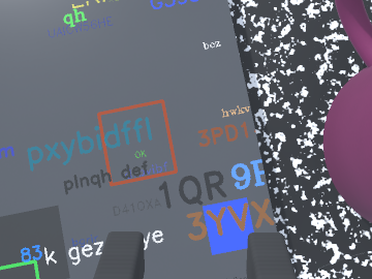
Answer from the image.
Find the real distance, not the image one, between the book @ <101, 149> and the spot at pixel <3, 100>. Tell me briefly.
Looks like 4.7 cm.
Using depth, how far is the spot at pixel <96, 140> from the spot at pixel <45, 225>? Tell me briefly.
My estimate is 4.0 cm.
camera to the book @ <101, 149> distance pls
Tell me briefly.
Depth: 18.6 cm.
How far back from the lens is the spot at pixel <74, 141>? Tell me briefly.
Maybe 18.7 cm.
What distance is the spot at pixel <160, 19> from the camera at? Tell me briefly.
About 18.6 cm from the camera.
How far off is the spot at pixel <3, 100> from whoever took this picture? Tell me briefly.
The spot at pixel <3, 100> sits about 19.0 cm away.
